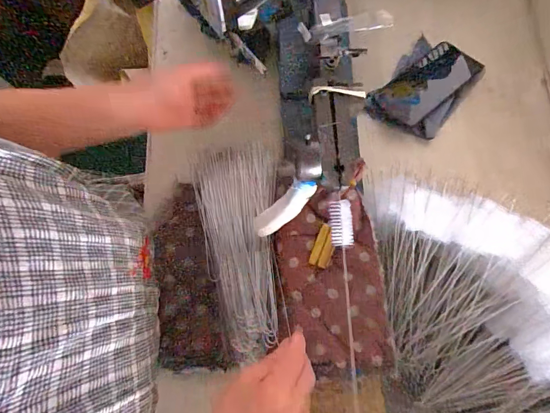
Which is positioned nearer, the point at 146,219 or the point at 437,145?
the point at 146,219

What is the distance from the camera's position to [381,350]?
0.40m

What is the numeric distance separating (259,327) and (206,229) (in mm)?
142

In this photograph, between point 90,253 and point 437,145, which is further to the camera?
point 437,145

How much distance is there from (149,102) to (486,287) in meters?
0.42

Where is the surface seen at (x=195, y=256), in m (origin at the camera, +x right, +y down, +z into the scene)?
(-0.102, 0.064, 0.459)

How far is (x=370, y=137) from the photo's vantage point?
0.55 m

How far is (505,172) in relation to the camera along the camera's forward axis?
0.58m

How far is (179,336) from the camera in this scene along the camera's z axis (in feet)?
1.43

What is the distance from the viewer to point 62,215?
0.891 feet

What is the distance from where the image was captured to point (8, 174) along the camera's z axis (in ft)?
0.83

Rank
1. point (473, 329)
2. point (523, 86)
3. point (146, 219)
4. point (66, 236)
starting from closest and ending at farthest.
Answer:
point (66, 236), point (473, 329), point (146, 219), point (523, 86)

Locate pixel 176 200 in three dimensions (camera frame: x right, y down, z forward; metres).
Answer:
(-0.132, -0.008, 0.480)

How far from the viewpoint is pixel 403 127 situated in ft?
1.76

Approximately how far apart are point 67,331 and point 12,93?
268mm

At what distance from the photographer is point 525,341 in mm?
357

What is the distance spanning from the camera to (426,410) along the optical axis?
423mm

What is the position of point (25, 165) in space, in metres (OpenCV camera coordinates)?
(-0.186, -0.031, 0.267)

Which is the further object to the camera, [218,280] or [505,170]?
[505,170]

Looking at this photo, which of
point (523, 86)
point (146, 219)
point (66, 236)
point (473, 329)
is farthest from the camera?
point (523, 86)

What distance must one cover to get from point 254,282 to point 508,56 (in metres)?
0.55

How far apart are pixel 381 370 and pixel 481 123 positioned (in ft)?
1.46

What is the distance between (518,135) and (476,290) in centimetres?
32.8
